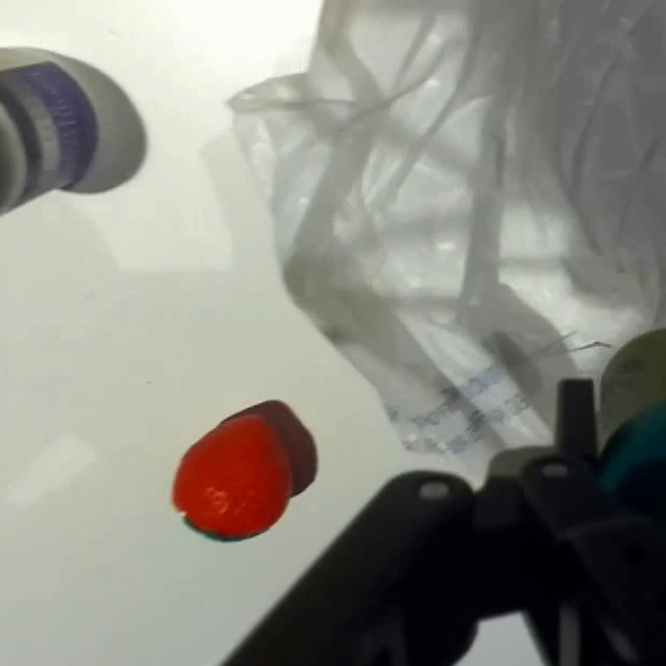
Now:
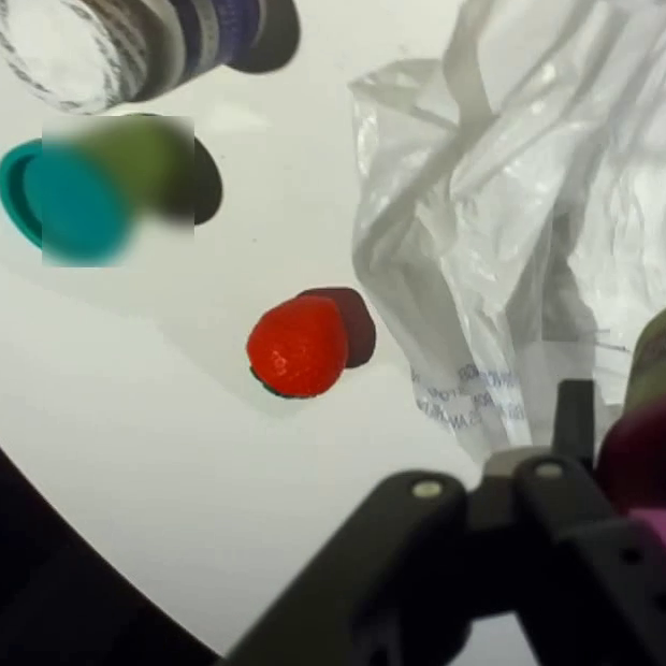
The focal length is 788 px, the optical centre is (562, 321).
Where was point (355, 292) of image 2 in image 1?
[283, 404]
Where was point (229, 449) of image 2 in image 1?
[179, 656]
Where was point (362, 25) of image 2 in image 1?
[212, 105]
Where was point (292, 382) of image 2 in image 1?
[239, 518]
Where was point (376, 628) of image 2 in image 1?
on the gripper
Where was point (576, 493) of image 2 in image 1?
on the gripper
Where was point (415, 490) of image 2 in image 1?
on the gripper
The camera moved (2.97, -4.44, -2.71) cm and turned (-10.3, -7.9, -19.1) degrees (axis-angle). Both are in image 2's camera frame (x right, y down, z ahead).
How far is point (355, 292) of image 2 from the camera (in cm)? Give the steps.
Same point in image 1: (283, 404)
Lens distortion: small
With the camera's turn undone = (283, 404) rotated by (10.3, 7.9, 19.1) degrees = (409, 189)
Parallax in y = 189 - 292 = -103 px
Pixels from centre = 189 - 321 = -132 px
Depth = (focal length × move down - pixels from centre × move ahead) / parallax = (788 × (-4.44) - (-132) × (-2.71)) / (-103) = (-3498.72 - 357.72) / (-103) = -3856.44 / (-103) = 37.4 cm
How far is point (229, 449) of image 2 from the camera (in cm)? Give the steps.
Same point in image 1: (179, 656)
Lens distortion: small
With the camera's turn undone = (179, 656) rotated by (10.3, 7.9, 19.1) degrees = (261, 377)
Parallax in y = 377 - 449 = -72 px
Pixels from centre = 377 - 321 = 56 px
Depth = (focal length × move down - pixels from centre × move ahead) / parallax = (788 × (-4.44) - 56 × (-2.71)) / (-72) = (-3498.72 - (-151.76)) / (-72) = -3346.96 / (-72) = 46.5 cm
